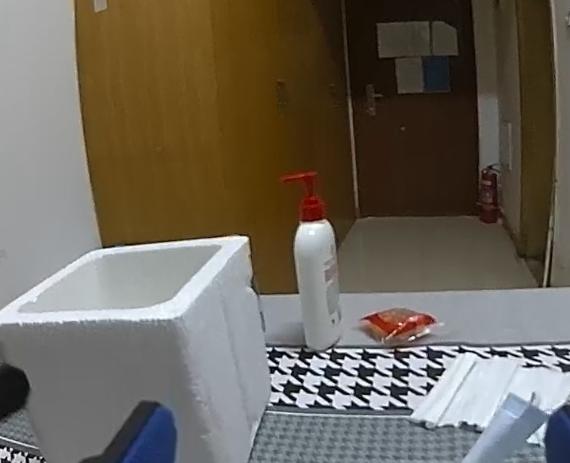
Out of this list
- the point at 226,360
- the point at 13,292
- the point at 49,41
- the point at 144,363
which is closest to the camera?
the point at 144,363

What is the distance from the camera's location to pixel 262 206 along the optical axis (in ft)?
6.503

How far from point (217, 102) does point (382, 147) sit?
258.8 centimetres

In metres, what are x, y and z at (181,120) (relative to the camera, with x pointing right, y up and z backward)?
(-0.362, 0.380, -1.620)

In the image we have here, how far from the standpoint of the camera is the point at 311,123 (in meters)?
2.778

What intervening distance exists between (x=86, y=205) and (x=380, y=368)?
1568mm

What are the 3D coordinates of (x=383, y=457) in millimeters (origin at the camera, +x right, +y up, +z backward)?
(75, -182, -355)

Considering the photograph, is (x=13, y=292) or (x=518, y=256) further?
(x=518, y=256)

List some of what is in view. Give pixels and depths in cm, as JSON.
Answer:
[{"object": "small red packet", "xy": [399, 323], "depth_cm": 53.2}]

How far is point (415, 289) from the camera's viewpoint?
8.420 ft

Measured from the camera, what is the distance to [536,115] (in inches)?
98.52

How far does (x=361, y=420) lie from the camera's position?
1.334ft

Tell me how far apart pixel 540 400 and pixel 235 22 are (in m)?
1.659

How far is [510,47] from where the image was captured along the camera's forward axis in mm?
2792

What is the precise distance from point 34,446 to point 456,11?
3972 mm

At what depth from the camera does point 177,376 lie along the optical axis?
0.947 feet

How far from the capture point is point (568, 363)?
16.88 inches

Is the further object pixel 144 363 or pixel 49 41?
pixel 49 41
